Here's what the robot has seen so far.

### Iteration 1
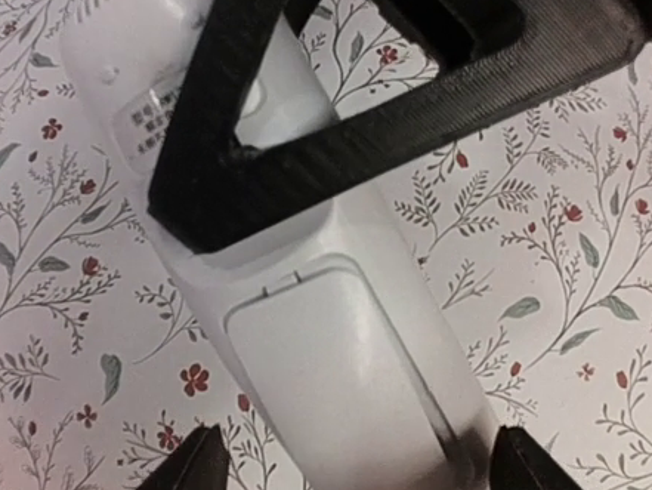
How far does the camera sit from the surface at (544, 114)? 31.6 cm
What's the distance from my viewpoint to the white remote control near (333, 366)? 8.9 cm
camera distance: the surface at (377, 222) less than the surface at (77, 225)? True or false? True
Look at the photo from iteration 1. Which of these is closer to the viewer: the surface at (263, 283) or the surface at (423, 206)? The surface at (263, 283)
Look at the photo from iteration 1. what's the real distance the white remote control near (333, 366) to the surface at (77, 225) 25.7 cm

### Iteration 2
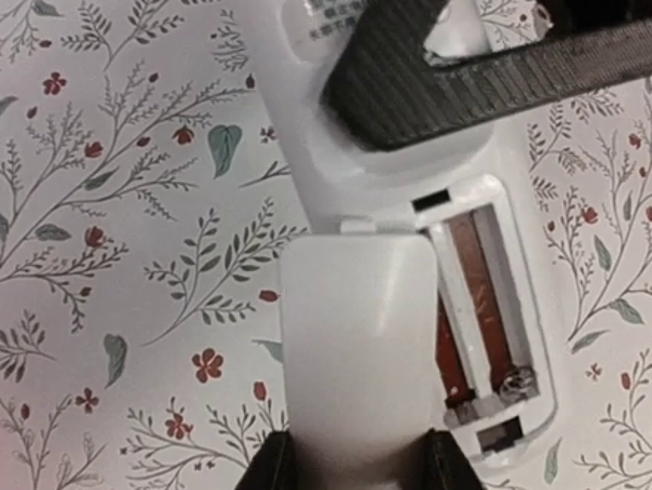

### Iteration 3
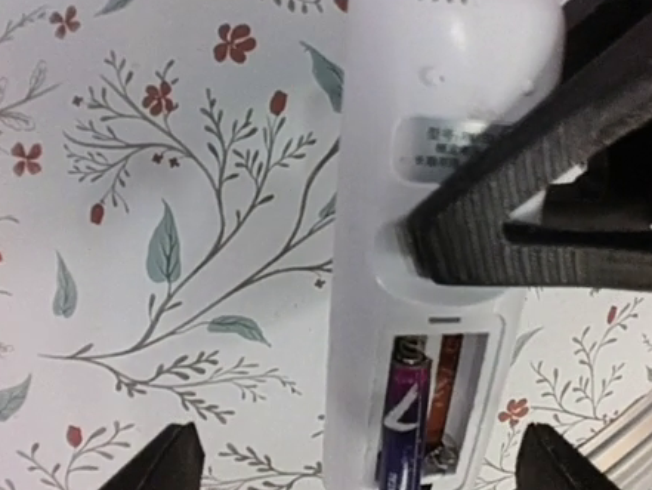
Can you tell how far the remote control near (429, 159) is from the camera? 8.7 cm
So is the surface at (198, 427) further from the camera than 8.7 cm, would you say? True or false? True
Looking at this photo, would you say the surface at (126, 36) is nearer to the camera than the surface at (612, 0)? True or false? False
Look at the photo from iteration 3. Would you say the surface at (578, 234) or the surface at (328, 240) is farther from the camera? The surface at (328, 240)
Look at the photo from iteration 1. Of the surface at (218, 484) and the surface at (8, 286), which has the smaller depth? The surface at (218, 484)
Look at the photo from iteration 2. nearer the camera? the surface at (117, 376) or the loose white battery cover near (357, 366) The loose white battery cover near (357, 366)
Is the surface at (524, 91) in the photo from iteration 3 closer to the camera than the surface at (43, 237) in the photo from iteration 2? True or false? True
